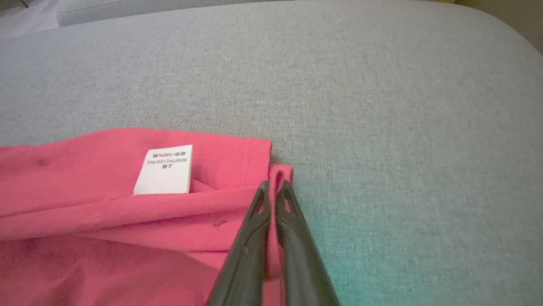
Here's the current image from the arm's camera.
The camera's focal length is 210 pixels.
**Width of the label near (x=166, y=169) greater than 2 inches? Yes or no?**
no

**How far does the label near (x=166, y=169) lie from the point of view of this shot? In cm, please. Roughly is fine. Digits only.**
11

